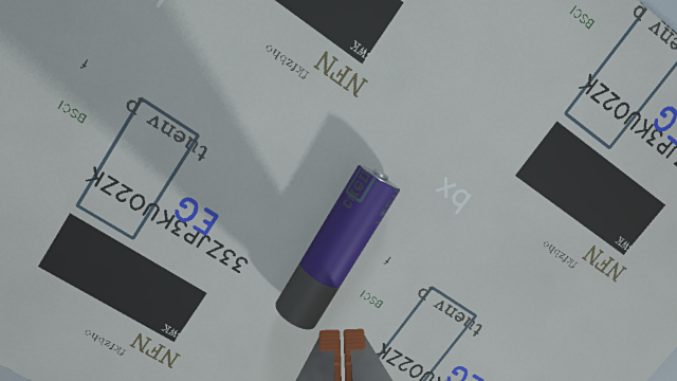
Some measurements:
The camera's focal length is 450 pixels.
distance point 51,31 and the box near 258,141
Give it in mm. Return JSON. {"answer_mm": 64}
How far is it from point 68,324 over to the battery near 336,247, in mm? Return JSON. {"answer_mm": 91}
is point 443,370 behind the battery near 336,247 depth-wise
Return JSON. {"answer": true}
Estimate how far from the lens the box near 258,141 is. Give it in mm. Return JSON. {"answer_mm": 134}
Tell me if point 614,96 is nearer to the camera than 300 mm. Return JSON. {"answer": true}
